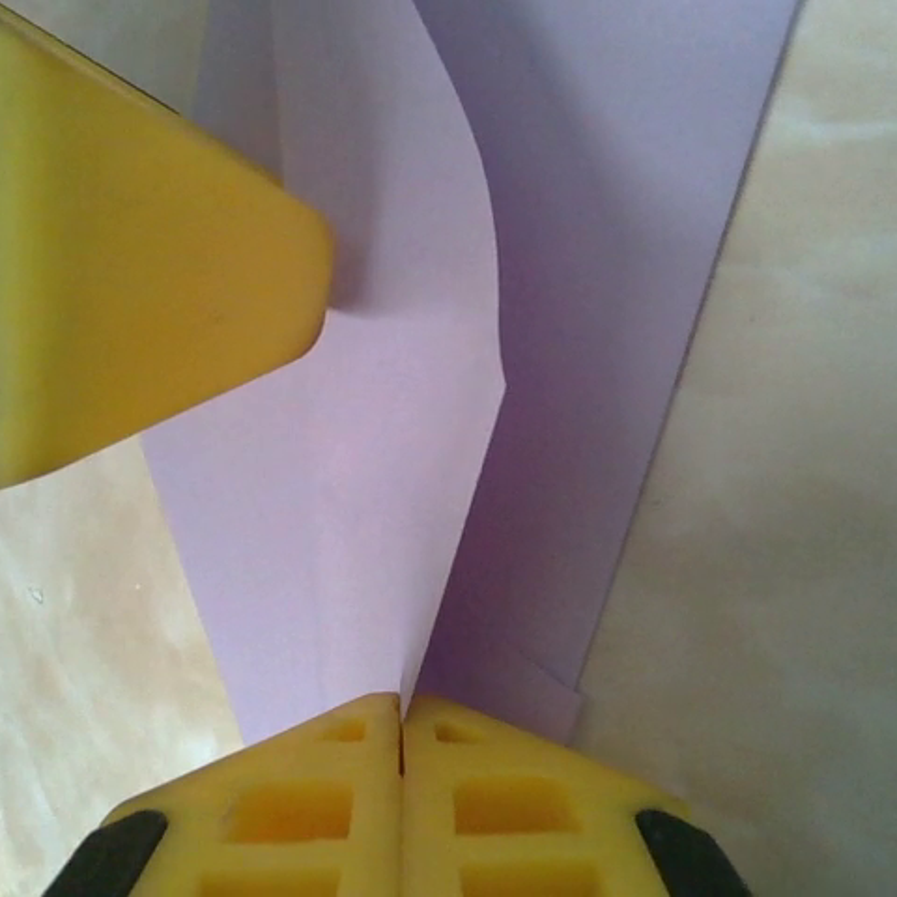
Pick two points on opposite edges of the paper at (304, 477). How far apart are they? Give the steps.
Real size ≈ 11.3 cm
Opposite edges: (235, 711), (433, 46)
Size in the image = sqrt((433 - 235)^2 + (711 - 46)^2) = 694 px
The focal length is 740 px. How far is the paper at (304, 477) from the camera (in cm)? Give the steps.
Distance = focal length * real size / size in the image = 740 * 11.3 / 694 = 12.0 cm
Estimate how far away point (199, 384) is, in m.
0.070
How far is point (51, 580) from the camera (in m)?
0.180
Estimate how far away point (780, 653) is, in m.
0.076
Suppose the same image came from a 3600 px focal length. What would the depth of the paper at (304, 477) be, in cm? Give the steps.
Distance = focal length * real size / size in the image = 3600 * 11.3 / 694 = 58.6 cm
